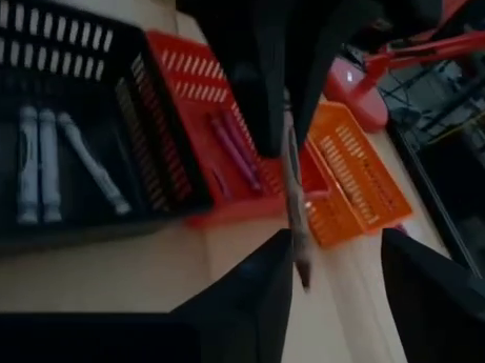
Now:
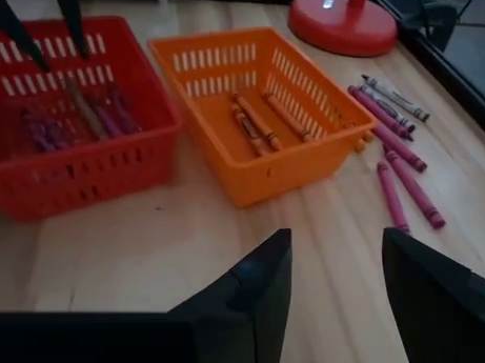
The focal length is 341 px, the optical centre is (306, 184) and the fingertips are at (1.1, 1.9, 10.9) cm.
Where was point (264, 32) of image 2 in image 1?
[342, 109]
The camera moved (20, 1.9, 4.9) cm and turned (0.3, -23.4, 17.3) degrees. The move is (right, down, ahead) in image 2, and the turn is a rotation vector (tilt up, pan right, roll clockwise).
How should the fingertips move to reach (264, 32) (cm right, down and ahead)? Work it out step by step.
Match in image 1: (342, 109)
Lens distortion: small
Corrected for the turn = (342, 109) rotated by (-0.3, 23.4, -17.3) degrees = (467, 71)
Disparity in x = 467 - 264 = 203 px
Pixels from centre = 467 - 306 = 161 px
Depth = (focal length * move right - pixels from centre * move ahead) / disparity = (341 * 20 - 161 * 4.9) / 203 = (6820 - 788.9) / 203 = 6031.1 / 203 = 29.7 cm
Right of the camera = (x - centre x) * depth / focal length = (264 - 306) * 29.7 / 341 = -3.7 cm
Down from the camera = (y - centre y) * depth / focal length = (32 - 184) * 29.7 / 341 = -13.2 cm
From the fingertips = (right, down, depth) - fingertips = (-3.7, -13.2, 29.7) - (1.1, 1.9, 10.9) = (-4.8, -15.1, 18.8) cm
Is that point where the fingertips would close? no
